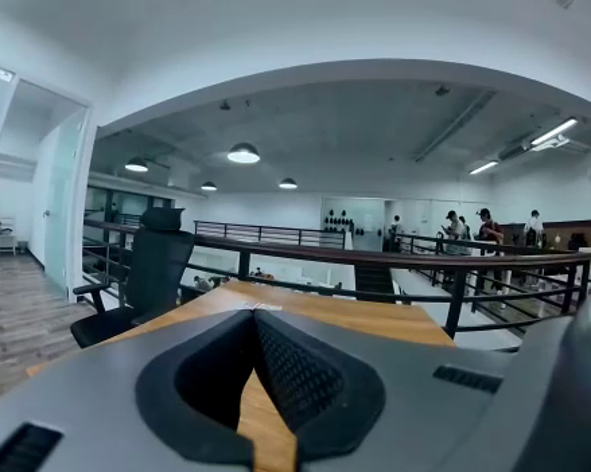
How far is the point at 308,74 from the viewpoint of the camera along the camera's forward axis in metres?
1.304

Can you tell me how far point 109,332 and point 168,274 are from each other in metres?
0.543

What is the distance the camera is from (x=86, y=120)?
1527 millimetres

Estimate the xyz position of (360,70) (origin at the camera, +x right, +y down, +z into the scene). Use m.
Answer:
(0.533, -1.198, 1.234)

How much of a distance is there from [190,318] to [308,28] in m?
2.121

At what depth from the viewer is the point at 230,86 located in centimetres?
140.9

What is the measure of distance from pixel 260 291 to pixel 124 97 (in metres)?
2.875

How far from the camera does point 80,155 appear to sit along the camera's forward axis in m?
1.567

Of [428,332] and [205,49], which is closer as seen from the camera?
[428,332]

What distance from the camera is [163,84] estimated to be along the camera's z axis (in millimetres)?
1501

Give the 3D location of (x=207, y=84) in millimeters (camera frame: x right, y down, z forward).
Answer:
(-720, -1331, 1377)

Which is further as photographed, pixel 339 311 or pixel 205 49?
pixel 205 49

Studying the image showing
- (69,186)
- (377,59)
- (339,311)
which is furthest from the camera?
(69,186)

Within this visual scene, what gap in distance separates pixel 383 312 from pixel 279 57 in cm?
184.0

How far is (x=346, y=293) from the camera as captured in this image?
125.6 centimetres

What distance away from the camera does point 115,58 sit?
1.572m

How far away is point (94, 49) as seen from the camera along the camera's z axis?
4.060 ft

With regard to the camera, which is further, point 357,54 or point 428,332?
point 357,54

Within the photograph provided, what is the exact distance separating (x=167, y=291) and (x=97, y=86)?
3.001 m

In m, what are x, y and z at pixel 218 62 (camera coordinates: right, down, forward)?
(-0.631, -1.564, 1.360)

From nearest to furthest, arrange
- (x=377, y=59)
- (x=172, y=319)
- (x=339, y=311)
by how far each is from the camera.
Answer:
1. (x=172, y=319)
2. (x=339, y=311)
3. (x=377, y=59)

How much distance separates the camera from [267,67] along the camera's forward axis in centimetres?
126.4

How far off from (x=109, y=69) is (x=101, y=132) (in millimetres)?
983
